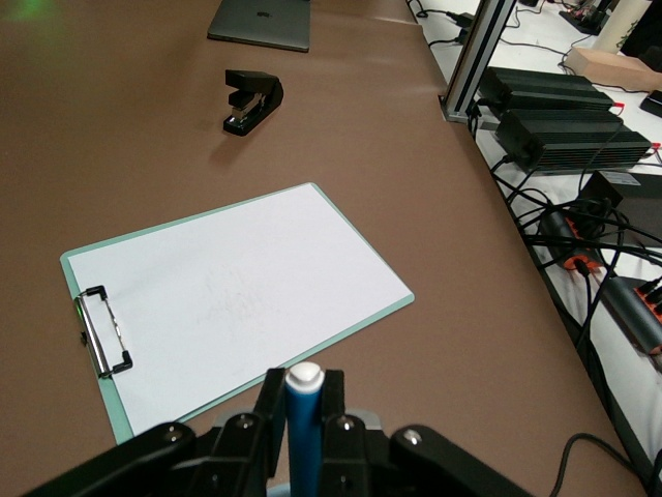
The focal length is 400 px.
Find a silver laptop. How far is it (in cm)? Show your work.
Pixel: (265, 23)
Edge pixels: (210, 25), (309, 25)
Size in the image = 309 − 210 = 99 px
Physical size ≈ 22.9 cm
Distance from the camera = focal length × physical size / size in the image = 400 × 22.9 / 99 = 92.5 cm
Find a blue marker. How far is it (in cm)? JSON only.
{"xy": [304, 380], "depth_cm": 13.9}
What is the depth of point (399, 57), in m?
0.925
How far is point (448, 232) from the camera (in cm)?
53.3
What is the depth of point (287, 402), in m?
0.144
